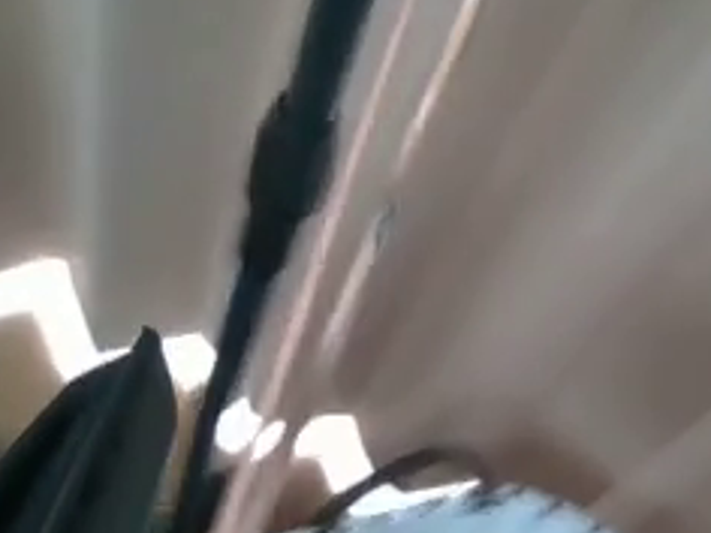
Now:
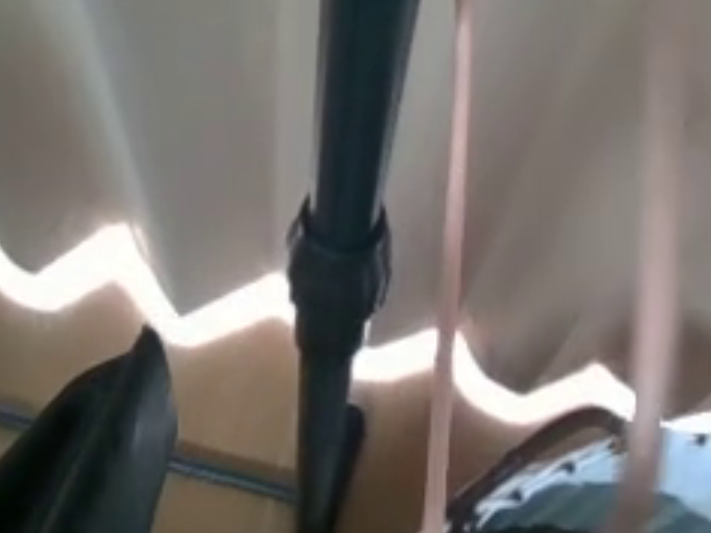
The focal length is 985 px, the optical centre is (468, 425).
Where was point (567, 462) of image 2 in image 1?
[431, 504]
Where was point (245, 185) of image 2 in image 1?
[186, 231]
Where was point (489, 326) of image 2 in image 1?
[380, 421]
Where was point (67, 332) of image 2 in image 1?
out of view
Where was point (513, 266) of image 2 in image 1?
[411, 360]
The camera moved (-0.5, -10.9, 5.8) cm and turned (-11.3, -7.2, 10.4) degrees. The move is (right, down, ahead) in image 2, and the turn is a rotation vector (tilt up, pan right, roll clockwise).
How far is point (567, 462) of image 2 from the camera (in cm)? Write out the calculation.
Same point in image 1: (431, 504)
Lens distortion: small
Without the rotation = (431, 504) rotated by (11.3, 7.2, -10.4) degrees = (552, 304)
Disparity in y = 304 - 462 = -158 px
Pixels from centre = 304 - 425 = -121 px
Depth = (focal length * move down - pixels from centre * move ahead) / disparity = (985 * (-10.9) - (-121) * 5.8) / (-158) = (-10736.5 - (-701.8)) / (-158) = -10034.7 / (-158) = 63.5 cm
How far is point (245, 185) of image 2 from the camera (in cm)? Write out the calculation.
Same point in image 1: (186, 231)
Lens distortion: small
Without the rotation = (186, 231) rotated by (11.3, 7.2, -10.4) degrees = (255, 74)
Disparity in y = 74 - 185 = -111 px
Pixels from centre = 74 - 425 = -351 px
Depth = (focal length * move down - pixels from centre * move ahead) / disparity = (985 * (-10.9) - (-351) * 5.8) / (-111) = (-10736.5 - (-2035.8)) / (-111) = -8700.7 / (-111) = 78.4 cm
